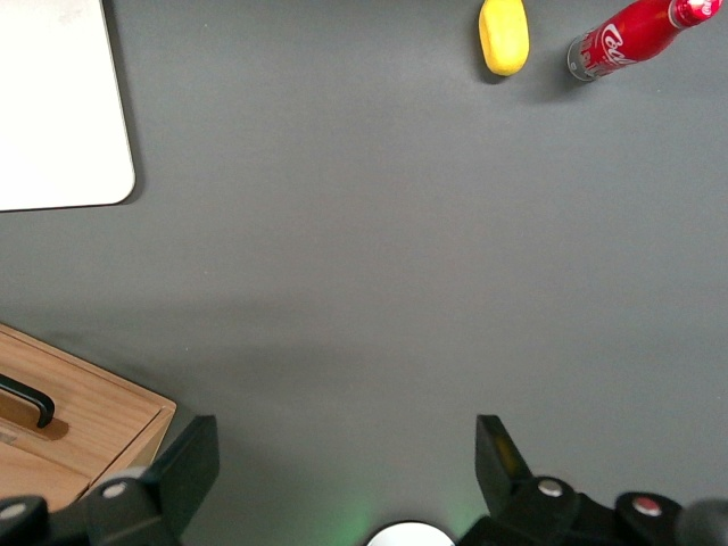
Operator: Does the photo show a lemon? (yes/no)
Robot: Yes.
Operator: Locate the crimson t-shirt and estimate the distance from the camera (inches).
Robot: I can't see the crimson t-shirt here.
